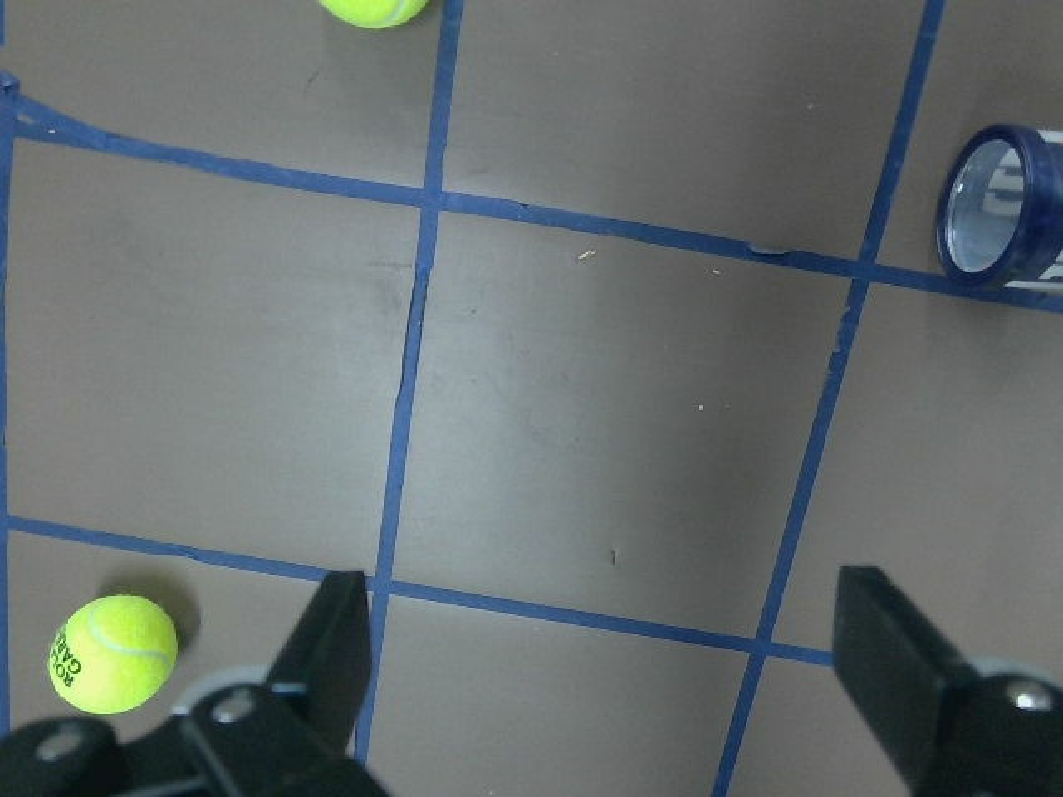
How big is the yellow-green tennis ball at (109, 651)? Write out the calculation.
Actual span ≈ 6.5 cm
Endpoints: (73, 615), (153, 695)
Apparent span = sqrt((153 - 73)^2 + (695 - 615)^2) = 113 px
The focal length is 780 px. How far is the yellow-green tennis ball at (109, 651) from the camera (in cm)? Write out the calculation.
Depth = focal length * actual span / apparent span = 780 * 6.5 / 113 = 44.9 cm
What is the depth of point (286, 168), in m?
0.42
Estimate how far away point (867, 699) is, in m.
0.13
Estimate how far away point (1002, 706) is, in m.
0.10
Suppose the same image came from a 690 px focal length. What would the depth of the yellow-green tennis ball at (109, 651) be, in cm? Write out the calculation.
Depth = focal length * actual span / apparent span = 690 * 6.5 / 113 = 39.7 cm
